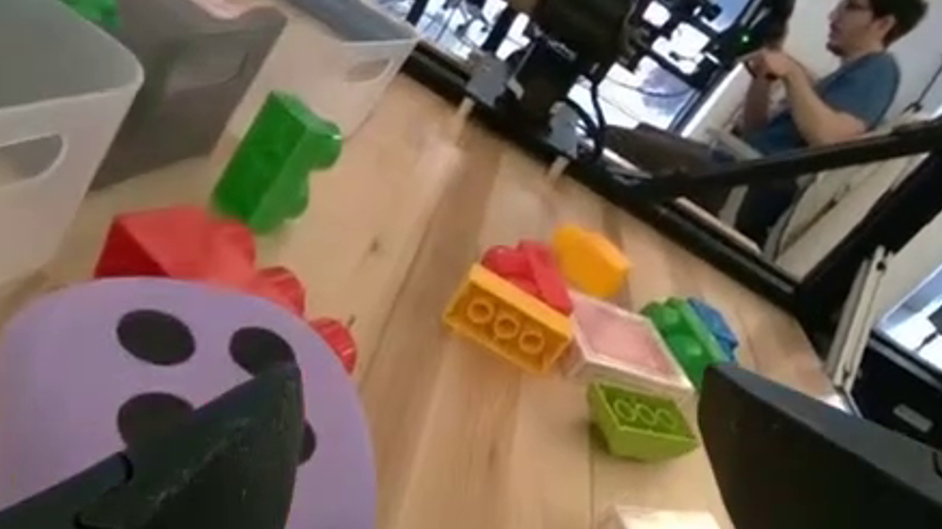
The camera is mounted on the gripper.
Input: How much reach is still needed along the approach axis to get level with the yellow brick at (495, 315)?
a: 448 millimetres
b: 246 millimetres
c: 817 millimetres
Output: b
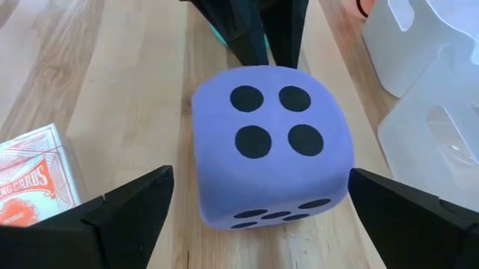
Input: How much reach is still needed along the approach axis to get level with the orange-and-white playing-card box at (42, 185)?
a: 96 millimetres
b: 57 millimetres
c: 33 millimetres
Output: c
